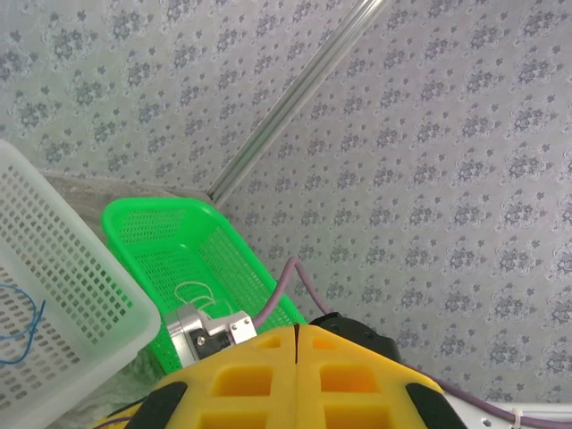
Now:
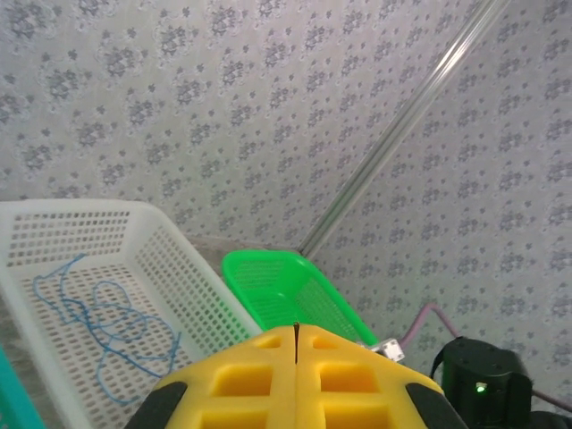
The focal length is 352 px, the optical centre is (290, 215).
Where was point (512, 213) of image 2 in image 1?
[426, 165]
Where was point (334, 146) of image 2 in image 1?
[249, 77]
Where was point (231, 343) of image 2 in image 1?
[110, 312]
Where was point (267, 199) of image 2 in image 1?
[169, 136]
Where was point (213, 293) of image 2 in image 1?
[86, 253]
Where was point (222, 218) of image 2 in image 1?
[111, 156]
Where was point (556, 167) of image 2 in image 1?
[471, 121]
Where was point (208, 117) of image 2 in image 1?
[78, 21]
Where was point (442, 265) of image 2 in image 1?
[355, 216]
